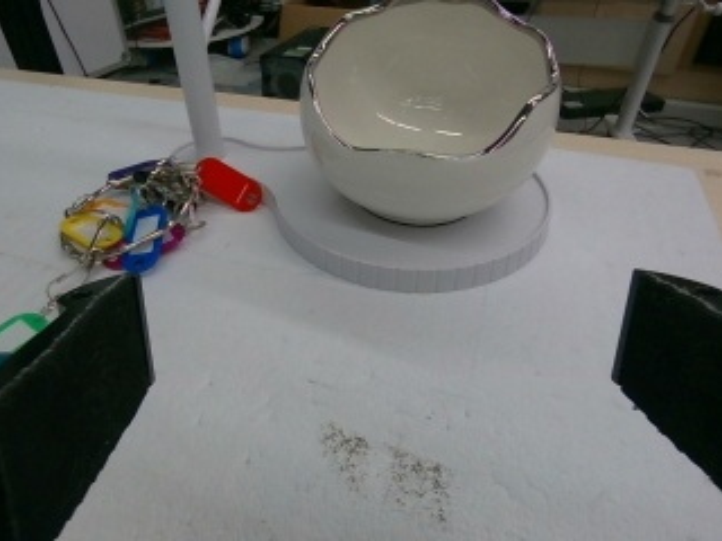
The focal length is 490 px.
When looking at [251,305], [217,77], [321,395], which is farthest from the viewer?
[217,77]

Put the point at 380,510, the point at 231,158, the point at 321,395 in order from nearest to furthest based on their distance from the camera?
the point at 380,510 → the point at 321,395 → the point at 231,158

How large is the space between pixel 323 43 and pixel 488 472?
0.229 metres

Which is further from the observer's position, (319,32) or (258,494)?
(319,32)

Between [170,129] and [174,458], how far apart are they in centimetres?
31.2

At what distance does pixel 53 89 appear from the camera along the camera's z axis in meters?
0.491

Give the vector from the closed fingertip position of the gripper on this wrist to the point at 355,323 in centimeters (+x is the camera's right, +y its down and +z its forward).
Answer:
(-0.4, 1.9, 12.4)

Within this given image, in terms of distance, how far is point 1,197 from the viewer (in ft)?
1.060

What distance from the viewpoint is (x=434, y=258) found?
0.256 meters

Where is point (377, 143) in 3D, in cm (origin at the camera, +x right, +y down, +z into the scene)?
(1.0, -7.8, 30.2)

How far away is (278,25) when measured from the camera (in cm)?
274.4

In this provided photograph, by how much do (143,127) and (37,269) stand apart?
19.5 centimetres

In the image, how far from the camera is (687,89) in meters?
2.234

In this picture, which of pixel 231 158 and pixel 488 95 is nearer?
pixel 488 95

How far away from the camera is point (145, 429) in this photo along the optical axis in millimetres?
189

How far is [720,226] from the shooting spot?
31.0 cm

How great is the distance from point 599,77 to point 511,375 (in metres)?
2.206

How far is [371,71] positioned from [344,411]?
0.202m

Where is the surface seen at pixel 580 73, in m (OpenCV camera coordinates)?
(0.901, -0.813, 2.069)

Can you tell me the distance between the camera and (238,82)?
2435mm

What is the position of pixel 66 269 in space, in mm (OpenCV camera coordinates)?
(-165, -1, 264)

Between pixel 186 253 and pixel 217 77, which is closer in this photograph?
pixel 186 253

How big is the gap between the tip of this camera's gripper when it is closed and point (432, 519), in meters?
0.097

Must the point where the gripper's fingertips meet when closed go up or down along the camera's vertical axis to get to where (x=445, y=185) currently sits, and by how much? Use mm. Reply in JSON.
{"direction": "up", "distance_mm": 46}

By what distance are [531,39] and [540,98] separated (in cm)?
5.0

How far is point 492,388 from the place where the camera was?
20.9 centimetres

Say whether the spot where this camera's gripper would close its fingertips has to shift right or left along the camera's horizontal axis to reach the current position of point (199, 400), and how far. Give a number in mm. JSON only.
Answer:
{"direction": "left", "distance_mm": 69}
